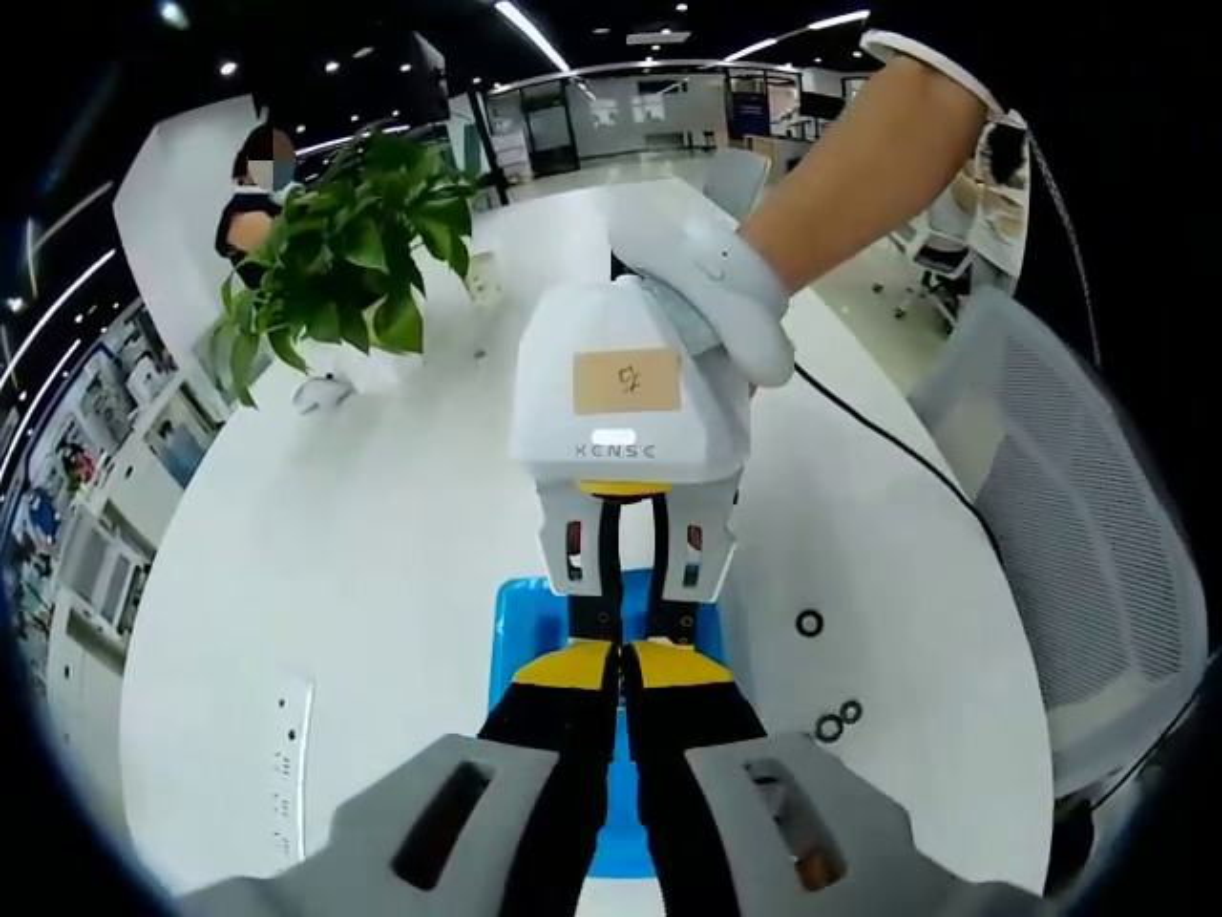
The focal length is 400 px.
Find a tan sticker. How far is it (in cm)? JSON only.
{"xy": [613, 381], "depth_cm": 9.6}
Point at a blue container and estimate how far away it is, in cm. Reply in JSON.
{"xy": [531, 616], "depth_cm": 23.6}
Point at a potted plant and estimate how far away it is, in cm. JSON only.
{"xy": [337, 256], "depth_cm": 27.6}
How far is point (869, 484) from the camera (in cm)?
28.7
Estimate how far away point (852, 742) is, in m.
0.167
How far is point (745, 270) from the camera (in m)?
0.089
